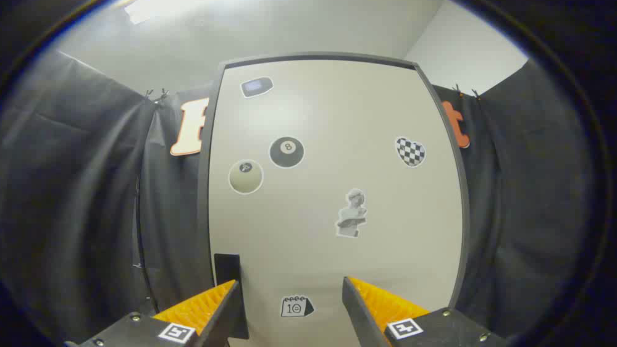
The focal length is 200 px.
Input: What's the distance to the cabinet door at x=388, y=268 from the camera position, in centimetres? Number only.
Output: 20.6
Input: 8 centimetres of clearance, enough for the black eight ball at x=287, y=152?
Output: yes
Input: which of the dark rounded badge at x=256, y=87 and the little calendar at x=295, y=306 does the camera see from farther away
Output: dark rounded badge
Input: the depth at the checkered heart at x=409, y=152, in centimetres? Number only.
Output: 22.3
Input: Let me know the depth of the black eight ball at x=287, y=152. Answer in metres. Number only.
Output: 0.235
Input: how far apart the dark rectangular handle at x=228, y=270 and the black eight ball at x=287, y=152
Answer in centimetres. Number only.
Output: 17.4
